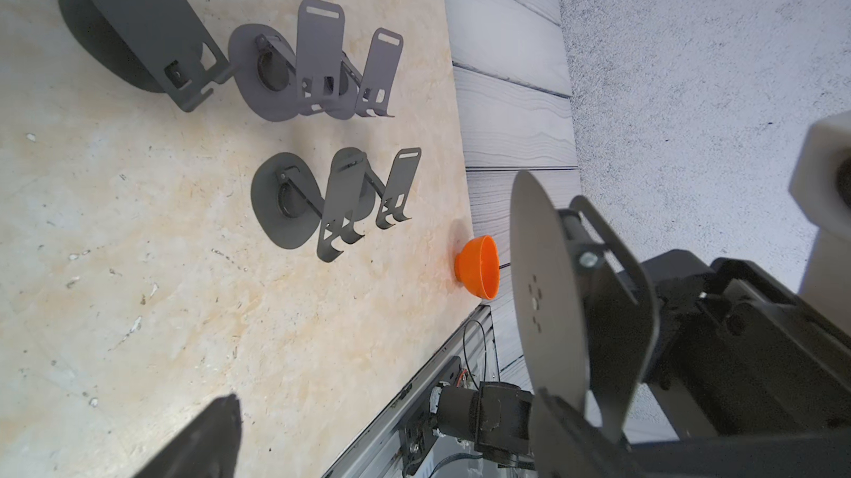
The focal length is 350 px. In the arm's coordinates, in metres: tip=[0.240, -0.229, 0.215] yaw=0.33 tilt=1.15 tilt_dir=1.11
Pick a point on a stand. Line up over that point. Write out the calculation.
Stand: at (548, 298)
Where the gripper would land: (82, 350)
Gap right in the image ≈ 0.037 m
Gap up in the image ≈ 0.027 m
Image right, in the arm's axes = (cos(yaw), sin(yaw)) = (cos(0.33), sin(0.33)) = (0.946, 0.324)
Image up, in the arm's axes = (-sin(yaw), cos(yaw)) = (-0.324, 0.946)
Move = gap right × image right + gap up × image up = 0.037 × (0.946, 0.324) + 0.027 × (-0.324, 0.946) = (0.026, 0.038) m
New position = tip + move = (0.240, -0.229) + (0.026, 0.038) = (0.266, -0.191) m
Distance to move = √(0.026² + 0.038²) = 0.046 m
Lined up already (within 0.02 m)? 0.046 ≥ 0.02, so no
